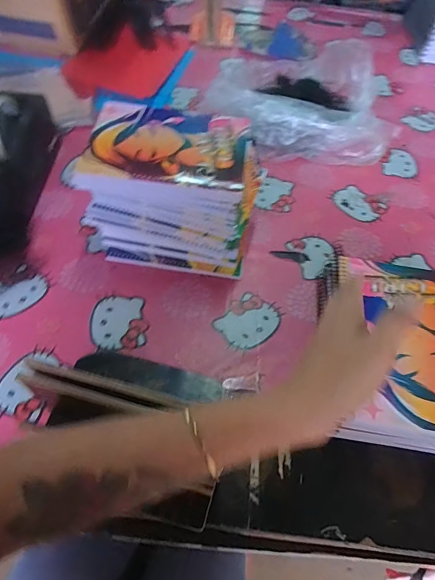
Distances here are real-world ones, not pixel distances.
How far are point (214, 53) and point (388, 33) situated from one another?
49.4 centimetres

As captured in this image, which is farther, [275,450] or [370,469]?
[370,469]

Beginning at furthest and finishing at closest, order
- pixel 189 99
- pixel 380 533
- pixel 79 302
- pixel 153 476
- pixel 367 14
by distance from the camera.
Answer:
pixel 367 14
pixel 189 99
pixel 79 302
pixel 380 533
pixel 153 476

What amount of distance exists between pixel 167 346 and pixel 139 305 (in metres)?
0.073

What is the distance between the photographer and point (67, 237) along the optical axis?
58.6 centimetres

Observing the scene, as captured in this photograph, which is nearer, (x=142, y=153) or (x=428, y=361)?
(x=428, y=361)

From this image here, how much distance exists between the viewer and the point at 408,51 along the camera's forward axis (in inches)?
37.88

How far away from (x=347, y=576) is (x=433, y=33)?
1416 mm

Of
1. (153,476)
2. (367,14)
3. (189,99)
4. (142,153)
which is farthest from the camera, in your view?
(367,14)

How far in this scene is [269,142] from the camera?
699 millimetres

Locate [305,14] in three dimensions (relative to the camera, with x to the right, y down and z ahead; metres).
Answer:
(0.239, -0.747, 1.059)

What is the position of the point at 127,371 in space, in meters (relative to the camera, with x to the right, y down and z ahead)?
(-0.110, 0.100, 0.477)

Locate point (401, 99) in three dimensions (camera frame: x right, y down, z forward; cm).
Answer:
(40.2, -41.6, 85.4)

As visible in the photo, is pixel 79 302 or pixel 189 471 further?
pixel 79 302

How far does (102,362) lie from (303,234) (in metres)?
0.357

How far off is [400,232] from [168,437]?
53.4cm

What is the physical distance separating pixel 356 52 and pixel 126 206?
1.742 ft

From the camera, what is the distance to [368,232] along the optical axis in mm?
629

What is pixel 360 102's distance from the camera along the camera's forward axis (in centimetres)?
72.2

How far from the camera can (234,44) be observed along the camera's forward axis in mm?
941

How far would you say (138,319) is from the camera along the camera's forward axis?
519 mm

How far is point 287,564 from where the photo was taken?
1109mm

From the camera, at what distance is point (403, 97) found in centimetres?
85.6
